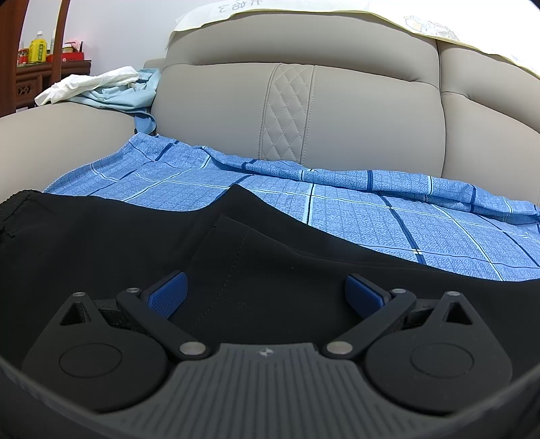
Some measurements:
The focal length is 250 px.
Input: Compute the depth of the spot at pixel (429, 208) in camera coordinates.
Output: 30.5 cm
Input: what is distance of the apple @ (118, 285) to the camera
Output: not found
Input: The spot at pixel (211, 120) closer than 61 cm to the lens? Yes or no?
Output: yes
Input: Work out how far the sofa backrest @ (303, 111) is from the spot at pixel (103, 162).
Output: 38.3 cm
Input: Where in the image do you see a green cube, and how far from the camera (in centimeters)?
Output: not visible
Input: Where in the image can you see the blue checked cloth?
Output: (388, 216)
